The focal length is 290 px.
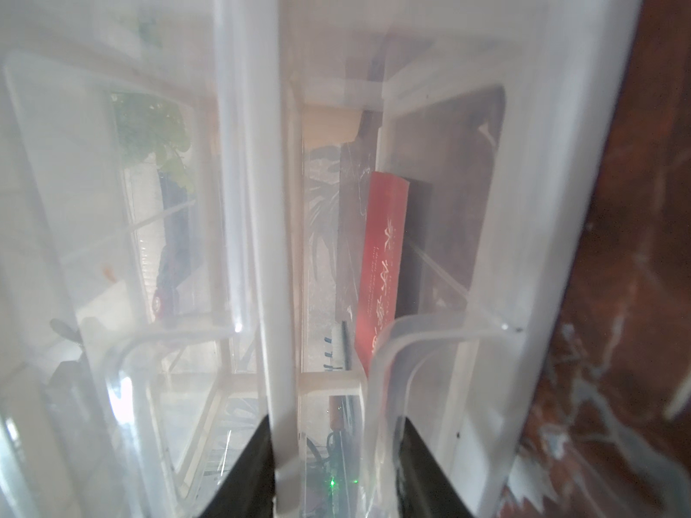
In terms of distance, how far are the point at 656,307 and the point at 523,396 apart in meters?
0.039

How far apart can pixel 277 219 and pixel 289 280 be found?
0.013 meters

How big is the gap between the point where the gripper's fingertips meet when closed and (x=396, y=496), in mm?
25

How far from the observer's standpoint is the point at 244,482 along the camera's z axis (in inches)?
2.59

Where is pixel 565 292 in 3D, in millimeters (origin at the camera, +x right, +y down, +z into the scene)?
(52, 7, 71)

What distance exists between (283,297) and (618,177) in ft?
0.237

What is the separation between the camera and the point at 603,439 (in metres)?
0.062

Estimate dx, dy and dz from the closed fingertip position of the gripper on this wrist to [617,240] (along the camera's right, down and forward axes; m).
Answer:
(0.057, -0.054, -0.035)

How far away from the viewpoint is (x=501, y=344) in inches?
3.30

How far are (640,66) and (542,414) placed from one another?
0.074 meters

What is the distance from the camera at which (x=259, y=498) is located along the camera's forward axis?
0.230 ft

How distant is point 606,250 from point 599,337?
0.017 meters

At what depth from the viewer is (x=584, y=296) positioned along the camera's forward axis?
6.7 cm

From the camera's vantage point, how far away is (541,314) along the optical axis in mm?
74

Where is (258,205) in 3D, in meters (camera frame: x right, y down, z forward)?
(-0.018, -0.010, 0.061)

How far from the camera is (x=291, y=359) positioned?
0.071 metres

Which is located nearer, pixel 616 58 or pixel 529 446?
pixel 616 58

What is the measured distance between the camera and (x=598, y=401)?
2.50 inches

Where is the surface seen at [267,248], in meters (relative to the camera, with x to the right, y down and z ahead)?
(-0.017, -0.002, 0.063)

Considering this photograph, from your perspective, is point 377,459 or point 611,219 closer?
point 611,219

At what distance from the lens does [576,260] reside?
69 millimetres

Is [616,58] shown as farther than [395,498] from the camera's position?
No
